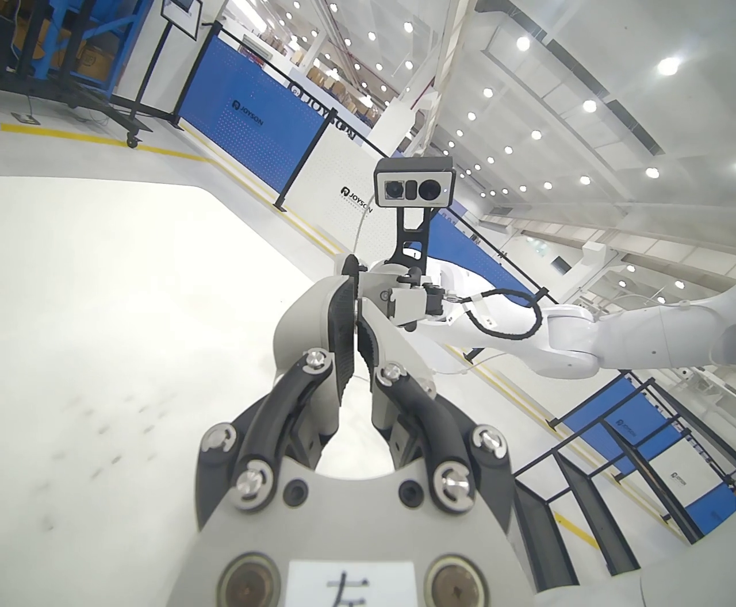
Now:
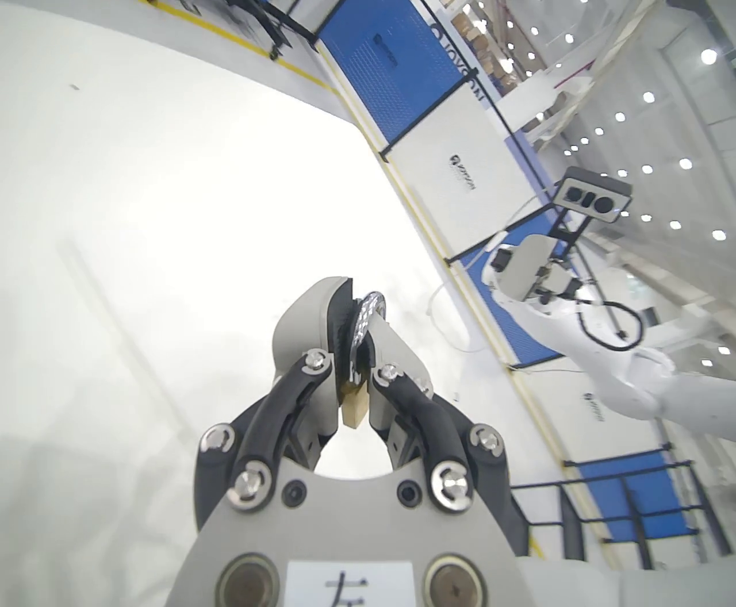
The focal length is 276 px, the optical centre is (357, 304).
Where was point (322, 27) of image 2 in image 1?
[179, 105]
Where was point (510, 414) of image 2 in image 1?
[485, 402]
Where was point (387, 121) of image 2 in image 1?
[271, 174]
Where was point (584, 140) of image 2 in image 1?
[451, 144]
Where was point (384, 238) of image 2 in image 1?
[252, 297]
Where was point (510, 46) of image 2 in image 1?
[364, 84]
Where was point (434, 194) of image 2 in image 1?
[339, 227]
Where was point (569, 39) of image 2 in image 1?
[409, 65]
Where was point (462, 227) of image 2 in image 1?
[375, 248]
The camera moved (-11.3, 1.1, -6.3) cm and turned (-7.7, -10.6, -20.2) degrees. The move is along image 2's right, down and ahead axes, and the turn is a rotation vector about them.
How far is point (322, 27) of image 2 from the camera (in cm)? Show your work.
Match in image 1: (179, 105)
Lens distortion: too large to triangulate
Depth by eye ≈ 274.9 cm
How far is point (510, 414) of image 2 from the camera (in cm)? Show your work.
Match in image 1: (485, 402)
Lens distortion: small
Without the rotation = (485, 402) rotated by (7.7, 10.6, 20.2) degrees = (505, 418)
Parallax in x = 505 - 510 = -5 px, too small to triangulate
Depth by eye ≈ 289.6 cm
